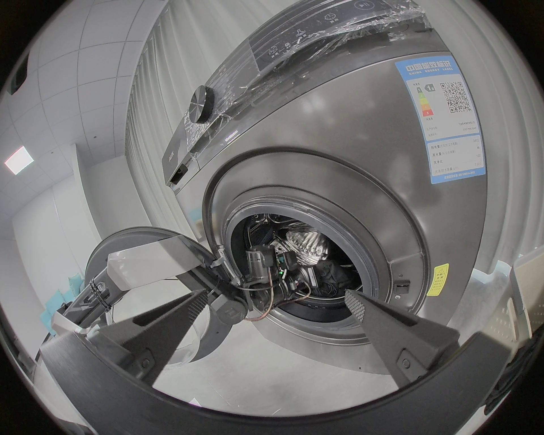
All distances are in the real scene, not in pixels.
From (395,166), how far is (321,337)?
400 millimetres

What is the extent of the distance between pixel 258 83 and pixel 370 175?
15.1 centimetres

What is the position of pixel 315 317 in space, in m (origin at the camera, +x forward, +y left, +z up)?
(0.305, -0.106, -0.243)

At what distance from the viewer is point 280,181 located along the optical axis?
18.7 cm

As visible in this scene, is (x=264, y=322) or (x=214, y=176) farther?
(x=264, y=322)

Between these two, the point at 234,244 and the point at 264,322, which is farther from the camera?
the point at 264,322

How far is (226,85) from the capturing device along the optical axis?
147mm

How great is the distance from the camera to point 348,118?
107 mm

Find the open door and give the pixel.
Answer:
(141, 243)

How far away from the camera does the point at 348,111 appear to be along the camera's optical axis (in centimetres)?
10.5

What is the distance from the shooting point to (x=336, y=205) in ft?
0.533

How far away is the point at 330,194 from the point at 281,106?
0.109m

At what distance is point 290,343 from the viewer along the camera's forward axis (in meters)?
0.428

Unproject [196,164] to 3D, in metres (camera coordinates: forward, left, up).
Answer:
(0.254, 0.145, 0.101)

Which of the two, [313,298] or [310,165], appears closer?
[310,165]

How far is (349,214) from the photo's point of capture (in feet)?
0.515

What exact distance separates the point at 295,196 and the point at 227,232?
0.183 meters

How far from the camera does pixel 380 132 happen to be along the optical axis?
0.322 ft
